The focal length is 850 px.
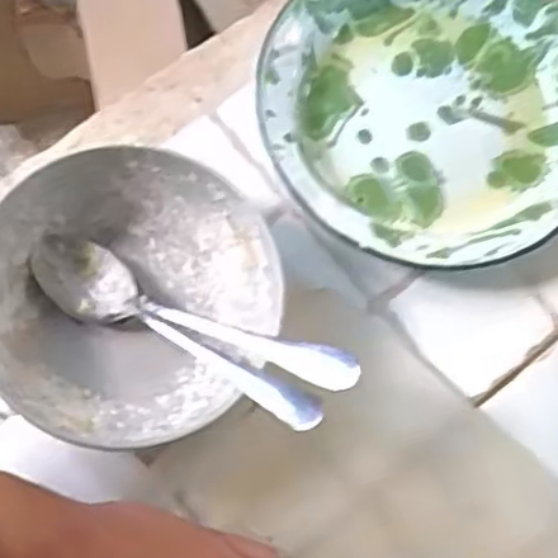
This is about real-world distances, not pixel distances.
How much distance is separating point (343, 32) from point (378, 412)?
246mm

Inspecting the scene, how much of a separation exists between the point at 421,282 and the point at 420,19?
0.178 m

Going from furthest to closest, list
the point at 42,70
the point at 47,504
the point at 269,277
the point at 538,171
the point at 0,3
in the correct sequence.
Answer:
1. the point at 42,70
2. the point at 0,3
3. the point at 538,171
4. the point at 269,277
5. the point at 47,504

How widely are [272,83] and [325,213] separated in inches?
3.51

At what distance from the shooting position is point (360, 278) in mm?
523

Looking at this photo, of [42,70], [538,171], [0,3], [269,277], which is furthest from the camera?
[42,70]

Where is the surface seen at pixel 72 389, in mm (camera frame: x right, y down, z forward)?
(-119, 64, 482)

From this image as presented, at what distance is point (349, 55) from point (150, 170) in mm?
166

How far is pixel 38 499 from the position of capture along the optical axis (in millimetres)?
429

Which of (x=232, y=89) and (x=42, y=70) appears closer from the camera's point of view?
(x=232, y=89)

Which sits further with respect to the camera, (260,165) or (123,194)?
(260,165)

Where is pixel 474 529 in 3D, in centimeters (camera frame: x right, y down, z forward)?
(11.2, 14.3, 48.3)

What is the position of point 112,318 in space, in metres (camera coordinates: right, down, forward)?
(-0.096, 0.023, 0.487)

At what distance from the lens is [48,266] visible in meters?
0.493

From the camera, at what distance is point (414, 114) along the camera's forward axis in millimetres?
558

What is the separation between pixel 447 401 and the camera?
0.508 meters

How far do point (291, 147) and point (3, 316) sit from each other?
0.650 feet

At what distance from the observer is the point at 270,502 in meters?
0.479

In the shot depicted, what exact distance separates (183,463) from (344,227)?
16.8cm

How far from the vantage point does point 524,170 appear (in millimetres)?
554

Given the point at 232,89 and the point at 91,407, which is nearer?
the point at 91,407

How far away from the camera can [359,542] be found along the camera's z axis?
1.561 feet

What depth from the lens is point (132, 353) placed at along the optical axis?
0.496m
